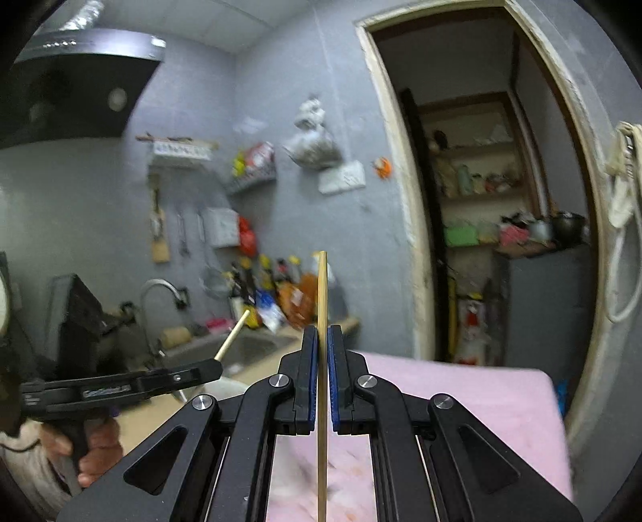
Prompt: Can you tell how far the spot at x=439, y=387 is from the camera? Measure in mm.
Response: Around 363 millimeters.

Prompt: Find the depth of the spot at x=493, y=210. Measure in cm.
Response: Around 155.6 centimeters.

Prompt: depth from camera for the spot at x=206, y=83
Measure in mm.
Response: Around 921 millimeters.

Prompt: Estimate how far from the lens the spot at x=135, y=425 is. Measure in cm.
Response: Around 30.5 centimeters.

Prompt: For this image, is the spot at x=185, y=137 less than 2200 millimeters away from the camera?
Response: Yes.

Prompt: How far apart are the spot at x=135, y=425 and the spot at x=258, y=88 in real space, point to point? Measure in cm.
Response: Around 141.5 centimeters.

